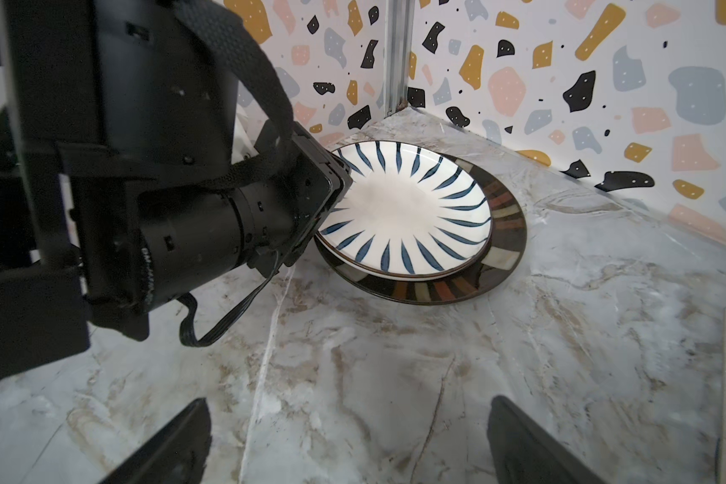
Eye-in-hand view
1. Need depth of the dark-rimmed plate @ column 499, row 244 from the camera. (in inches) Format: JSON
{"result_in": 11.0}
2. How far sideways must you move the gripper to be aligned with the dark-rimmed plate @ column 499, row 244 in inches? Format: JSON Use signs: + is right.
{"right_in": 5.9}
